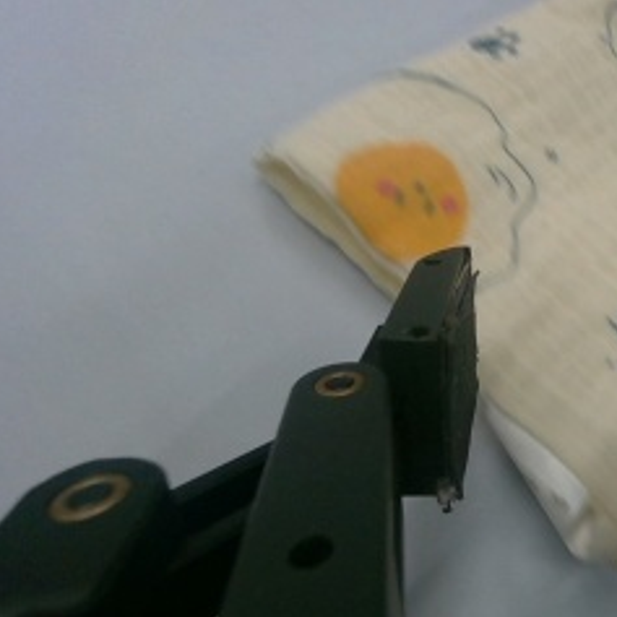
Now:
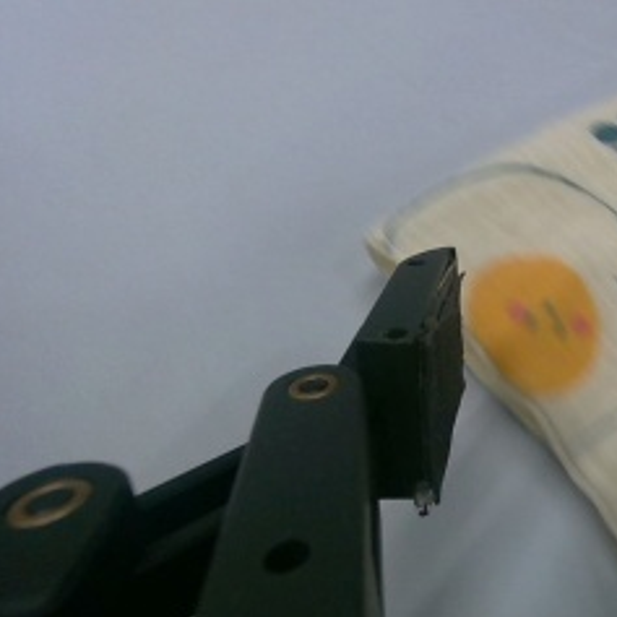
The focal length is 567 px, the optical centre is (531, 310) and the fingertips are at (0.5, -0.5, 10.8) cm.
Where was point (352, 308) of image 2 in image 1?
[250, 218]
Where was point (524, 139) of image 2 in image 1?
[401, 49]
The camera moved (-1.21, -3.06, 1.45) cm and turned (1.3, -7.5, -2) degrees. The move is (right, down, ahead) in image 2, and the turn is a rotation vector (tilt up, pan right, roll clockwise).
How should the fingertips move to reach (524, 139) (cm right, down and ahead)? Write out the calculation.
Same point in image 1: (401, 49)
Lens distortion: small
With the camera's turn undone = (401, 49) rotated by (-1.3, 7.5, 2) degrees = (487, 66)
Disparity in y = 66 - 139 = -73 px
Pixels from centre = 66 - 310 = -244 px
Depth = (focal length * move down - pixels from centre * move ahead) / disparity = (567 * (-3.06) - (-244) * 1.45) / (-73) = (-1735.02 - (-353.8)) / (-73) = -1381.22 / (-73) = 18.9 cm
Right of the camera = (x - centre x) * depth / focal length = (524 - 531) * 18.9 / 567 = -0.2 cm
Down from the camera = (y - centre y) * depth / focal length = (139 - 310) * 18.9 / 567 = -5.7 cm
From the fingertips = (right, down, depth) - fingertips = (-0.2, -5.7, 18.9) - (0.5, -0.5, 10.8) = (-0.7, -5.2, 8.1) cm
Between the fingers? no
